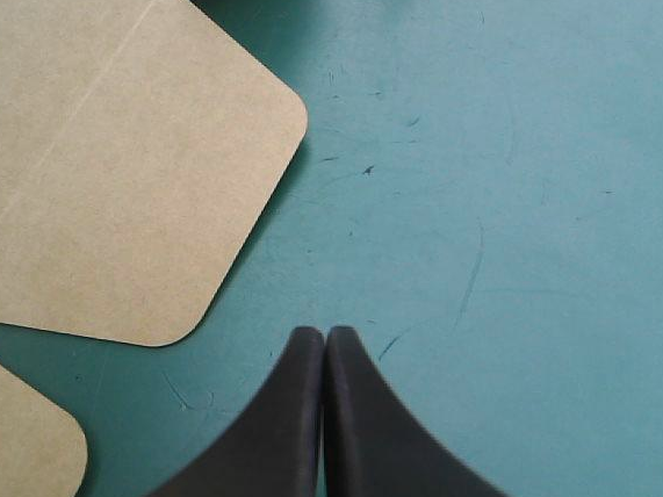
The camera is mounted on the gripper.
Find the real distance, not the image one, between the spot at pixel <597, 19> and the spot at pixel <283, 1>.
A. 23.8 centimetres B. 15.7 centimetres C. 36.1 centimetres D. 10.4 centimetres
B.
For the spot at pixel <375, 494> and the spot at pixel <192, 235>, which is farther from the camera?
A. the spot at pixel <192, 235> B. the spot at pixel <375, 494>
A.
What's the camera depth reading for the spot at pixel <429, 161>?
A. 25.5 centimetres B. 78.1 centimetres C. 44.6 centimetres
A.
At what distance from the camera does the spot at pixel <384, 78> appear?
A. 16.0 centimetres B. 46.5 centimetres C. 79.3 centimetres D. 27.2 centimetres
D.
Which has the larger distance to the camera, the spot at pixel <285, 364> or the spot at pixel <597, 19>?
A. the spot at pixel <597, 19> B. the spot at pixel <285, 364>
A.
Now find how far the spot at pixel <285, 364> is from the spot at pixel <384, 78>.
A. 44.1 centimetres B. 13.7 centimetres C. 20.2 centimetres D. 29.9 centimetres
C.
I'd like the distance from the camera to the spot at pixel <283, 1>.
A. 89.1 centimetres B. 50.8 centimetres C. 16.5 centimetres D. 28.9 centimetres
D.
